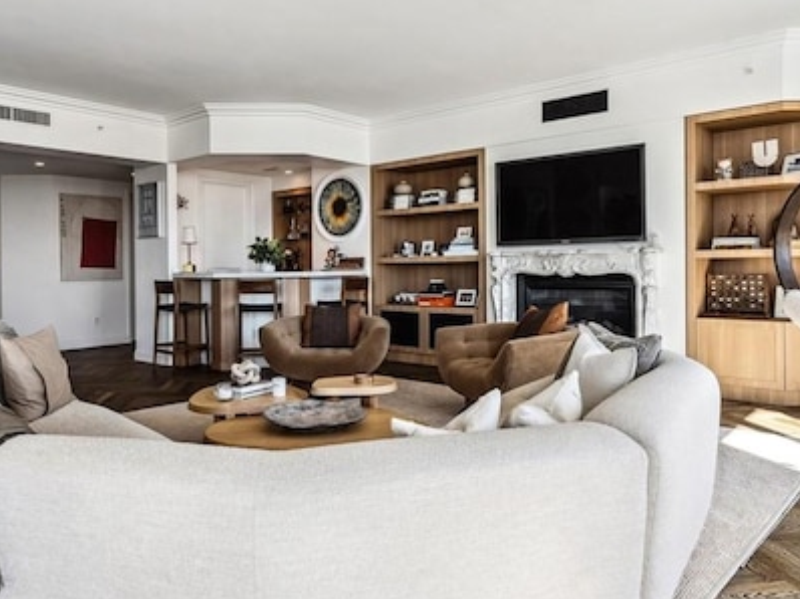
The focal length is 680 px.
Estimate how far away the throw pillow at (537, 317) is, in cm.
444.9
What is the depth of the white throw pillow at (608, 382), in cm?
227.5
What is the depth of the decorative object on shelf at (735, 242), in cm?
527.7
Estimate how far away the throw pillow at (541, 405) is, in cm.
204.5
